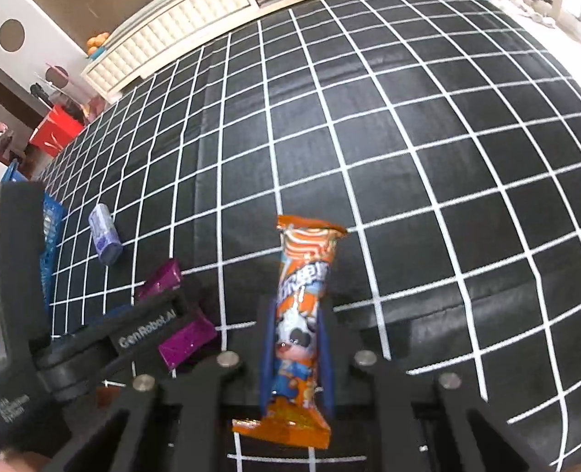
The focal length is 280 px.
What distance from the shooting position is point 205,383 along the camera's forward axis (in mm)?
66

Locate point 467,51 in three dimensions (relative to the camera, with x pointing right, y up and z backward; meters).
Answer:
(0.176, 0.184, -0.192)

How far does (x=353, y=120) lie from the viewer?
20.7 cm

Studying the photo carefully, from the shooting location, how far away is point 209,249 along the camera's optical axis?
0.211 metres

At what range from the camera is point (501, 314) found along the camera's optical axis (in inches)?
4.84

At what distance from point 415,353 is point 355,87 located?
0.215 meters

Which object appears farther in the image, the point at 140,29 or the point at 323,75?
the point at 140,29

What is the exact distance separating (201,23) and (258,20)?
1246 millimetres

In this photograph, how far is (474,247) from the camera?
5.63 inches

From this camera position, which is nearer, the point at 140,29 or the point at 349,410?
the point at 349,410

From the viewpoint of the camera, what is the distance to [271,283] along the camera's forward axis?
18.3 cm

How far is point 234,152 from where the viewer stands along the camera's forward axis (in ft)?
0.785

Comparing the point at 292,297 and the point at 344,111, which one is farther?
the point at 344,111

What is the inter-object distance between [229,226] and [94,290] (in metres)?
0.189

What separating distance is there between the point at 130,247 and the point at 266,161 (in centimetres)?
16.2

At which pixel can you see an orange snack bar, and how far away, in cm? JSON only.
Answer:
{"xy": [300, 325], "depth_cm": 10.2}

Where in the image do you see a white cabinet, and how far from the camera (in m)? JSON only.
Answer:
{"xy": [184, 23], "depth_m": 1.125}

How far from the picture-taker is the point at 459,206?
155 millimetres

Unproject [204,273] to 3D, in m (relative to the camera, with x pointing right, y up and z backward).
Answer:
(-0.065, -0.029, -0.204)
